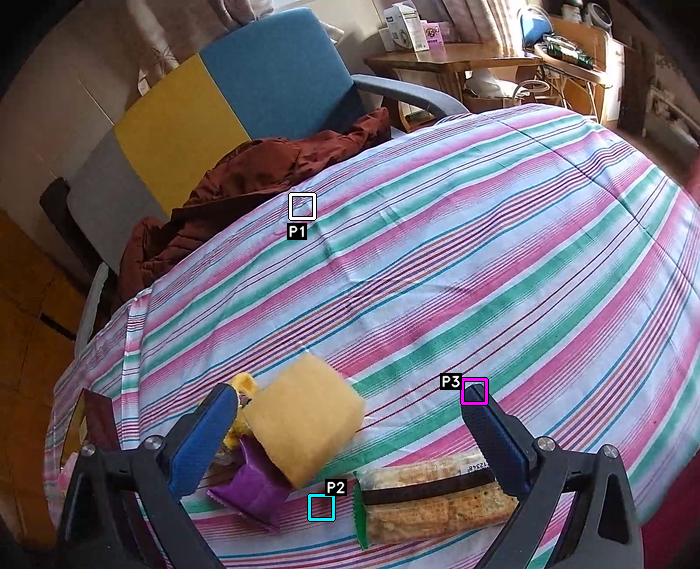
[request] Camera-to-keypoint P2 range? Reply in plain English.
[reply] In this image, the depth of keypoint P2 is roughly 5.8 inches.
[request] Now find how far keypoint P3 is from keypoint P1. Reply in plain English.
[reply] Keypoint P1 and keypoint P3 are 11.4 inches apart.
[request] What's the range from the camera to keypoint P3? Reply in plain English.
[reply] Keypoint P3 appears at a camera distance of 3.9 inches.
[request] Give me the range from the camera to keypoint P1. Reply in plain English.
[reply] The camera is separated from keypoint P1 by 12.5 inches.
